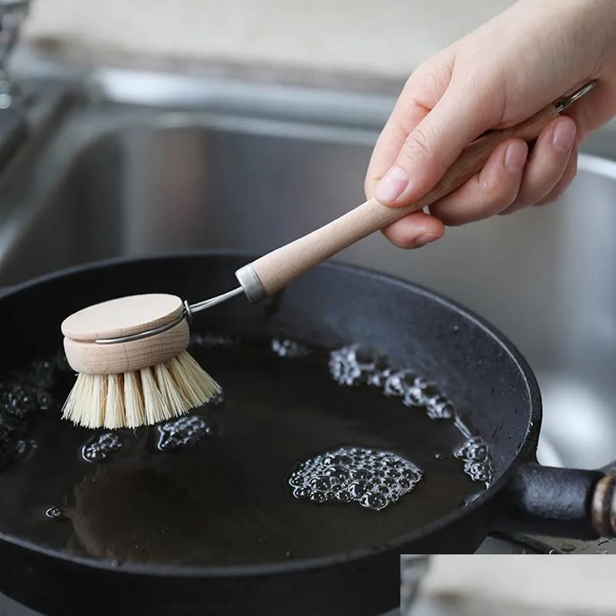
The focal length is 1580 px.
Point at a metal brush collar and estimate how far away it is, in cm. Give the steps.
Position in the image: (176, 320)
Edges: (96, 343), (242, 289)
Span in pixels = sqrt((242 - 96)^2 + (343 - 289)^2) = 156 px
Real span: about 5.8 cm
Depth = focal length * real span / span in pixels = 1580 * 5.8 / 156 = 58.7 cm
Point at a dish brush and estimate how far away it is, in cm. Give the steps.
Position in the image: (158, 324)
Edges: (65, 405), (593, 85)
Span in pixels = sqrt((593 - 65)^2 + (405 - 85)^2) = 617 px
Real span: about 23.0 cm
Depth = focal length * real span / span in pixels = 1580 * 23.0 / 617 = 58.9 cm
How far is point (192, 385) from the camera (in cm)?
60.9
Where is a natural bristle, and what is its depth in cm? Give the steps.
Position in the image: (139, 394)
Edges: (62, 410), (213, 380)
Span in pixels = sqrt((213 - 62)^2 + (410 - 380)^2) = 154 px
Real span: about 5.8 cm
Depth = focal length * real span / span in pixels = 1580 * 5.8 / 154 = 59.5 cm
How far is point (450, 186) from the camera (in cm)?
61.2
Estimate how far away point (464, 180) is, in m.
0.615
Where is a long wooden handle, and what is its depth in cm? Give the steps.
Position in the image: (380, 213)
Edges: (260, 280), (558, 114)
Span in pixels = sqrt((558 - 260)^2 + (280 - 114)^2) = 341 px
Real span: about 12.6 cm
Depth = focal length * real span / span in pixels = 1580 * 12.6 / 341 = 58.4 cm
